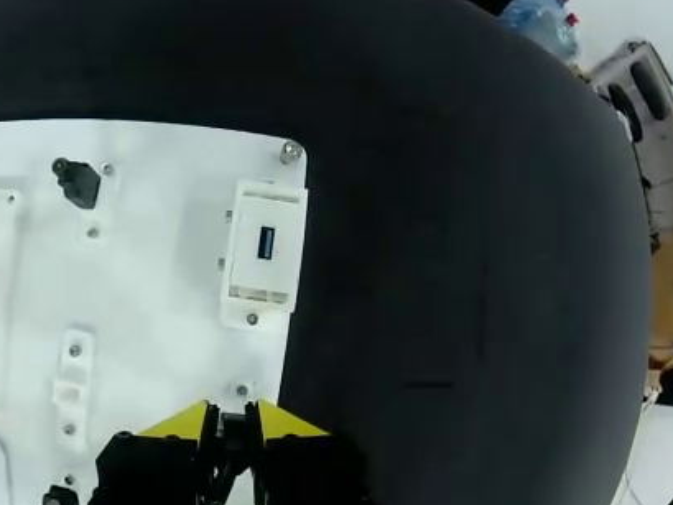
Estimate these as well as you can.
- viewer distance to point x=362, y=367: 6 inches
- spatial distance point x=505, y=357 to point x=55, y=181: 10 inches
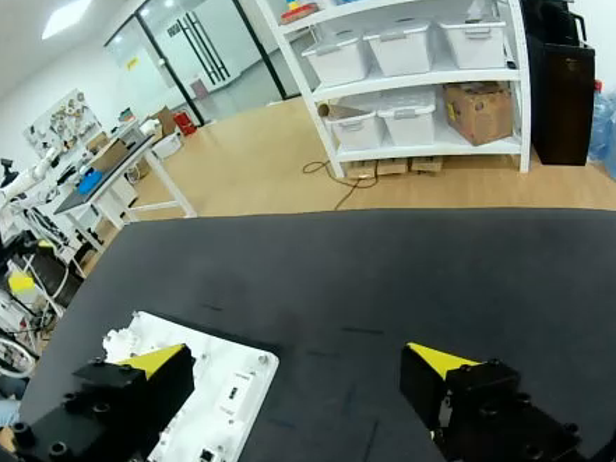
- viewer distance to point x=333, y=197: 65 inches
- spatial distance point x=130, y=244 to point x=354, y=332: 24 inches
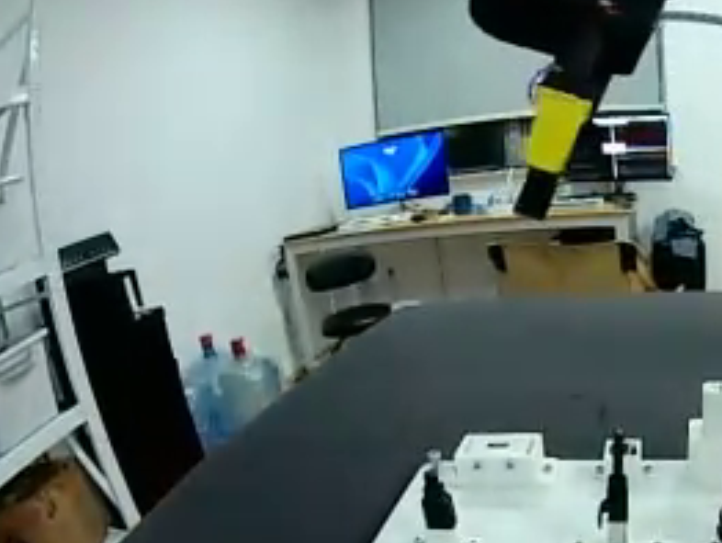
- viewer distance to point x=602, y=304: 29 inches
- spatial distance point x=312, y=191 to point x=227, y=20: 41 inches
